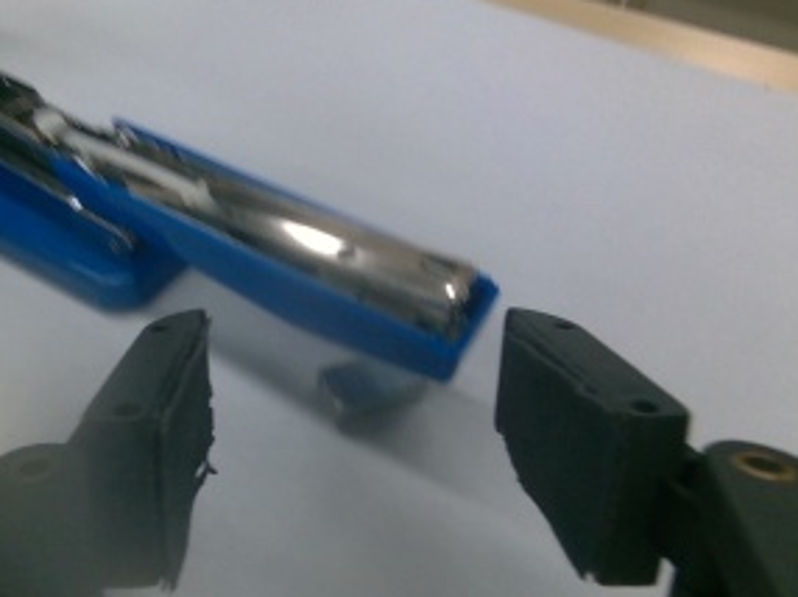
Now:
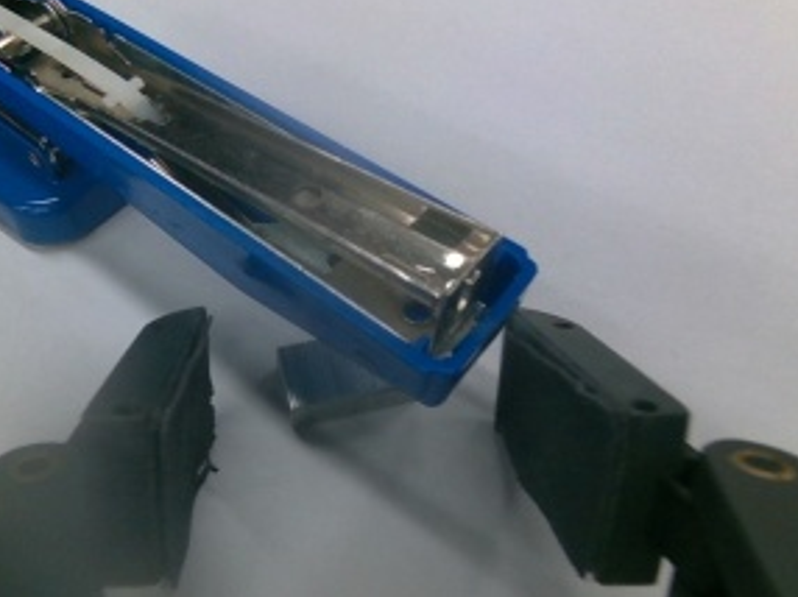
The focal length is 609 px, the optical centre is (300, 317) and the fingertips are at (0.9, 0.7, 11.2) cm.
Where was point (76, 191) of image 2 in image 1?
[146, 268]
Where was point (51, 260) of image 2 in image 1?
[123, 322]
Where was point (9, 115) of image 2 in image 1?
[95, 216]
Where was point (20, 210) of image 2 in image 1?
[103, 285]
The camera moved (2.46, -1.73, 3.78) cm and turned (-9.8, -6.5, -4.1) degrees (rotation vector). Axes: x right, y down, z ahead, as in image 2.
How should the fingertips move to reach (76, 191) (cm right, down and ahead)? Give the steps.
Same point in image 1: (146, 268)
Lens distortion: small
With the camera's turn undone = (146, 268) rotated by (9.8, 6.5, 4.1) degrees = (222, 154)
Shift in x = 222 - 76 = 146 px
Pixels from centre = 222 - 300 = -78 px
Depth = (focal length * move right - pixels from centre * move ahead) / shift = (609 * 2.46 - (-78) * 3.78) / 146 = (1498.14 - (-294.84)) / 146 = 1792.98 / 146 = 12.3 cm
Right of the camera = (x - centre x) * depth / focal length = (76 - 300) * 12.3 / 609 = -4.5 cm
Down from the camera = (y - centre y) * depth / focal length = (191 - 317) * 12.3 / 609 = -2.5 cm
From the fingertips = (right, down, depth) - fingertips = (-4.5, -2.5, 12.3) - (0.9, 0.7, 11.2) = (-5.4, -3.2, 1.1) cm
Would closing now pinch that exact spot? no
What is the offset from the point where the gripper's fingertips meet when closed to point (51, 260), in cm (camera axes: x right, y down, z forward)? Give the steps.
Same point in image 1: (123, 322)
Lens distortion: small
With the camera's turn undone = (123, 322) rotated by (9.8, 6.5, 4.1) degrees = (198, 208)
Shift in x = 198 - 51 = 147 px
Pixels from centre = 198 - 300 = -102 px
Depth = (focal length * move right - pixels from centre * move ahead) / shift = (609 * 2.46 - (-102) * 3.78) / 147 = (1498.14 - (-385.56)) / 147 = 1883.7 / 147 = 12.8 cm
Right of the camera = (x - centre x) * depth / focal length = (51 - 300) * 12.8 / 609 = -5.2 cm
Down from the camera = (y - centre y) * depth / focal length = (260 - 317) * 12.8 / 609 = -1.2 cm
From the fingertips = (right, down, depth) - fingertips = (-5.2, -1.2, 12.8) - (0.9, 0.7, 11.2) = (-6.1, -1.9, 1.6) cm
Would closing now pinch that exact spot? no
